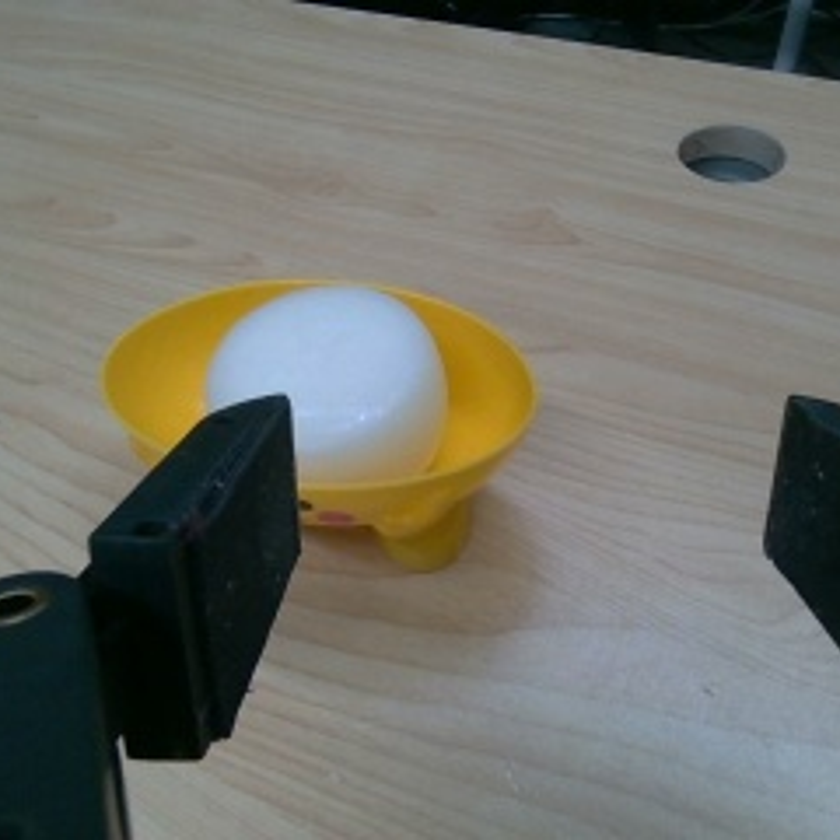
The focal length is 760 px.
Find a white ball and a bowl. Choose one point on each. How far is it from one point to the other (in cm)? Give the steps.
White ball: pixel (334, 344), depth ≈ 20.6 cm
Bowl: pixel (414, 509), depth ≈ 19.6 cm
Difference across the image ≈ 4.9 cm
Depth difference = 20.6 - 19.6 = 1.0 cm
Total distance = √(difference across the image² + depth difference²) = √(4.9² + 1.0²) = 5.0 cm
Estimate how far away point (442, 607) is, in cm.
22.4
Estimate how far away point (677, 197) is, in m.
0.344
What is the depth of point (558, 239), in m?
0.330
